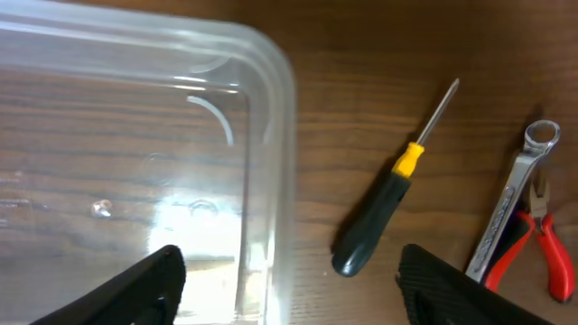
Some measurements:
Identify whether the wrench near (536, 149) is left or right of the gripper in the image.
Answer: Right.
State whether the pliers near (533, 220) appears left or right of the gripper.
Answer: Right.
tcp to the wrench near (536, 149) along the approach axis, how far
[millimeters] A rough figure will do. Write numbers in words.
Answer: One hundred sixteen millimetres.
